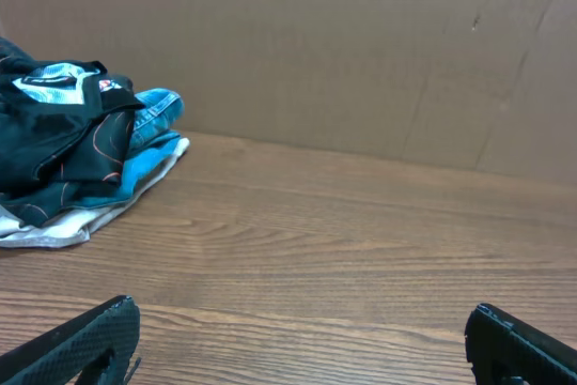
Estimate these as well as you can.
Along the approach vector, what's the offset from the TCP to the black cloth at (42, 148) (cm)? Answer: 22.7
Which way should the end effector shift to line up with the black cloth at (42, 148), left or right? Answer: left
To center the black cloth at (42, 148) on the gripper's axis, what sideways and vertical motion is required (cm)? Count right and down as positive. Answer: -24.0, 2.8
